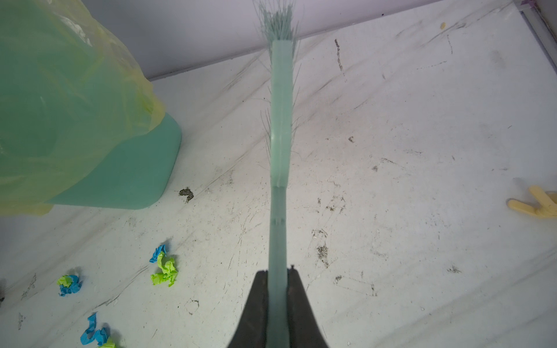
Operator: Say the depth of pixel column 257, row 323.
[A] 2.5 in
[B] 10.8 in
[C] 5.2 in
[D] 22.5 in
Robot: [A] 2.5 in
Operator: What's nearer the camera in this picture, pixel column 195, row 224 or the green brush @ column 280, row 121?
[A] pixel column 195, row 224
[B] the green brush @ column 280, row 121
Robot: [B] the green brush @ column 280, row 121
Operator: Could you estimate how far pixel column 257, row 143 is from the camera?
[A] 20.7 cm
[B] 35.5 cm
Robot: [B] 35.5 cm
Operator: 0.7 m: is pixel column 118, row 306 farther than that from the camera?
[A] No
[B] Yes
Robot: [A] No
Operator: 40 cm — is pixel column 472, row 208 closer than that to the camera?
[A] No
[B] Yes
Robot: [B] Yes
